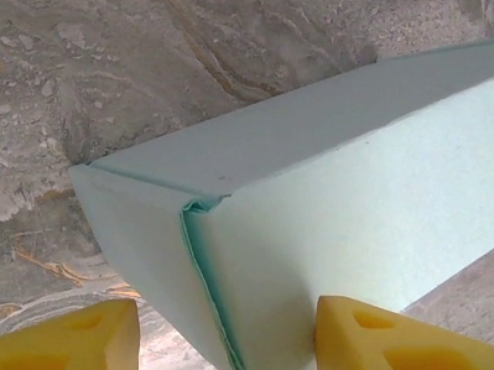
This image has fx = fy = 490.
Aligning the TCP with the paper box at x=369, y=181 requires a shift to the right.
In the gripper frame, the vertical correction needed to align with the paper box at x=369, y=181 is 2.2 cm up.
